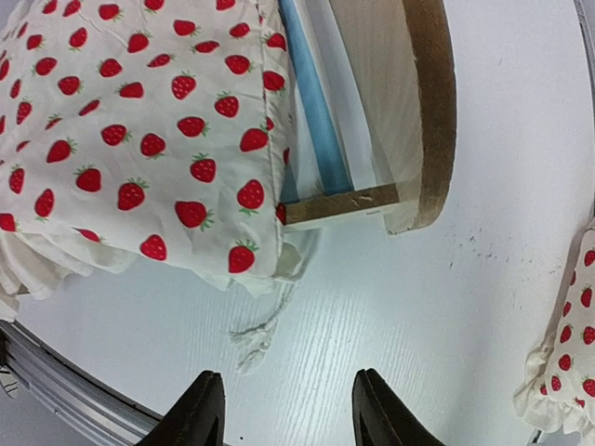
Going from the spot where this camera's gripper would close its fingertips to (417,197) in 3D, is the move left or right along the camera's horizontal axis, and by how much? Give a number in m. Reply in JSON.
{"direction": "right", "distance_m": 0.054}

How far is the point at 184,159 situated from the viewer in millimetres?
182

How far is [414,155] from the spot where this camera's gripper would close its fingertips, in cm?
9.7

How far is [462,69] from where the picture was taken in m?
0.290

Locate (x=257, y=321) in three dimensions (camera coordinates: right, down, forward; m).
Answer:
(-0.035, 0.101, 0.321)

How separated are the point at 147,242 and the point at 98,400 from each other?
373 millimetres

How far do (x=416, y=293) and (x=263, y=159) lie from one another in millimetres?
201

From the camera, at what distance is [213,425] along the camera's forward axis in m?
0.069

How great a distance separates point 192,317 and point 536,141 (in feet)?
1.408

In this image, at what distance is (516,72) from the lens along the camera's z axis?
0.900ft

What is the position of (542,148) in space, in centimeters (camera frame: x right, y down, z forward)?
(27.3, -8.2, 26.6)

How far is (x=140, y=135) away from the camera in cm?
18.1

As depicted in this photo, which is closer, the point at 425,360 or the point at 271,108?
the point at 271,108

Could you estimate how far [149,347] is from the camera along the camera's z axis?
0.349 metres

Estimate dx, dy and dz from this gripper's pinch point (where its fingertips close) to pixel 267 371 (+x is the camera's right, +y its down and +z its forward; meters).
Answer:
(-0.025, 0.105, 0.222)

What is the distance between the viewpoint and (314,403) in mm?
302

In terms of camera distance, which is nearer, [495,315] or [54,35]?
[54,35]

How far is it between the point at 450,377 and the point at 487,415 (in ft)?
0.244

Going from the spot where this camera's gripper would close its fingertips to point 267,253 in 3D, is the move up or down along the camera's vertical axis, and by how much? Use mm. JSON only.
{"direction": "up", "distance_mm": 35}

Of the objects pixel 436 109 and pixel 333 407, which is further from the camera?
pixel 333 407

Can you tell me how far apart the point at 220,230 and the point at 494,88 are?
32.1 centimetres

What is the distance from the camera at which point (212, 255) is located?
0.175m

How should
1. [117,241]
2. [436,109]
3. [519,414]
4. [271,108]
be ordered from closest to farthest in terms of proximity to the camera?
[436,109] → [117,241] → [271,108] → [519,414]

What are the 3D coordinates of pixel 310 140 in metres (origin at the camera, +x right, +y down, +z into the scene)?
(0.013, -0.058, 0.219)

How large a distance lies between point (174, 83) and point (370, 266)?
0.767 feet

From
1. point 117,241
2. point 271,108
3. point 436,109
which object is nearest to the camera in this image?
point 436,109

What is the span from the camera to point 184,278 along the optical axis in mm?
343
